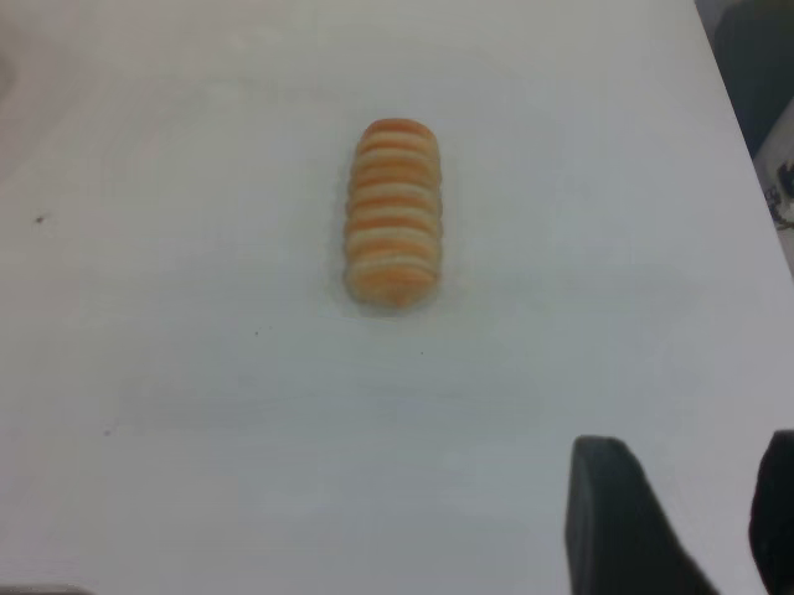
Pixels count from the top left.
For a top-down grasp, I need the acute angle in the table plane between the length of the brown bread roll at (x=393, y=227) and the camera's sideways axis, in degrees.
88

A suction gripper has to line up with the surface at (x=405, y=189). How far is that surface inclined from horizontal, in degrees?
6

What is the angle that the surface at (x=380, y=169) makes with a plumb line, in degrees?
74

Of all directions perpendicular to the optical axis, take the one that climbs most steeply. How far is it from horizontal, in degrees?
32

